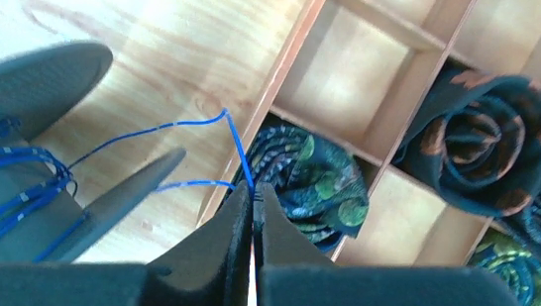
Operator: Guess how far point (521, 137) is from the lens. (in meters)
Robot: 0.264 m
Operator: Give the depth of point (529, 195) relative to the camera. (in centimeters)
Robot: 25.9 cm
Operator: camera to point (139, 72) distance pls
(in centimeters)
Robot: 29.4 cm
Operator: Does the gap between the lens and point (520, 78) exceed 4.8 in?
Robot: Yes
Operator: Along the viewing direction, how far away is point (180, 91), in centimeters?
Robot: 29.9 cm
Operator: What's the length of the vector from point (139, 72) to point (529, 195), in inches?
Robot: 10.4 in
